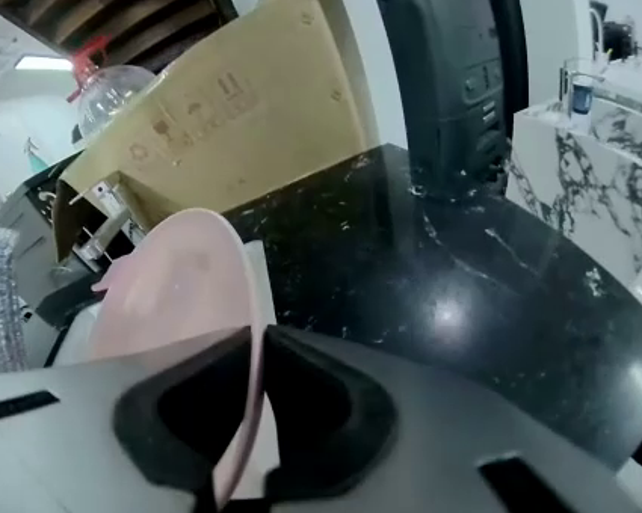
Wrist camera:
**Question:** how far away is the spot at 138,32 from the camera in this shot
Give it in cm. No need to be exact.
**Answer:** around 90 centimeters

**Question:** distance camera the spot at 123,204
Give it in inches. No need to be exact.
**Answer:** around 11 inches

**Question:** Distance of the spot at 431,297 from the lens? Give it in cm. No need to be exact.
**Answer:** around 19 centimeters

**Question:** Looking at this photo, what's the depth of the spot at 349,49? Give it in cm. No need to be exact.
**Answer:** around 47 centimeters

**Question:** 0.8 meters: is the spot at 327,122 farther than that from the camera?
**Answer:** no

